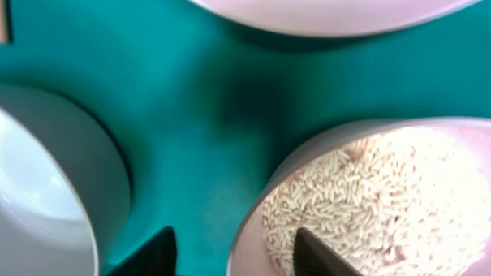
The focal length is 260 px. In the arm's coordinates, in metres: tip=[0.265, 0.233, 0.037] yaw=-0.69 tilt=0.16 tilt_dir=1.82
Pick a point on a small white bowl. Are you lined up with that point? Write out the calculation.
Small white bowl: pixel (329, 19)
Where the gripper would land: (244, 185)
Gap right in the image ≈ 0.030 m
Gap up in the image ≈ 0.075 m
Image right, in the arm's axes = (cos(yaw), sin(yaw)) = (cos(-0.69), sin(-0.69)) = (0.771, -0.637)
Image up, in the arm's axes = (-sin(yaw), cos(yaw)) = (0.637, 0.771)
Move = gap right × image right + gap up × image up = 0.030 × (0.771, -0.637) + 0.075 × (0.637, 0.771) = (0.071, 0.039) m
Goal = tip + move = (0.265, 0.233) + (0.071, 0.039) = (0.336, 0.272) m
Distance to move = √(0.071² + 0.039²) = 0.081 m
Lined up (within 0.02 m)? 0.081 ≥ 0.02, so no
